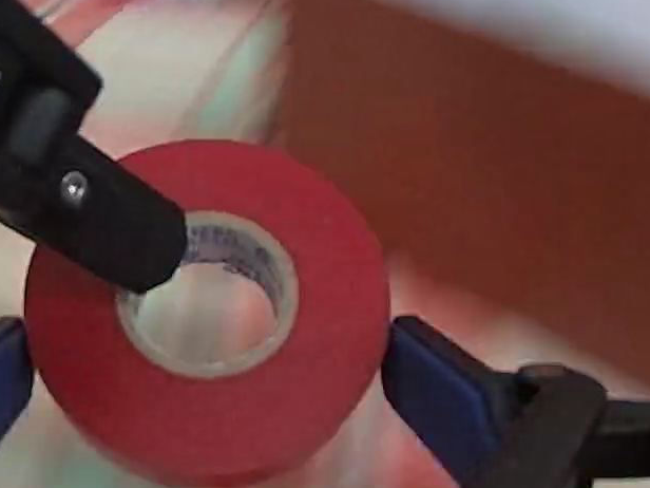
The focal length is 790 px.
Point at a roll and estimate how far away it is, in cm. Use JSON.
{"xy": [209, 393], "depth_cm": 12.0}
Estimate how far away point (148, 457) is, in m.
0.115
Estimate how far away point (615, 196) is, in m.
0.188
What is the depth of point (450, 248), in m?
0.241
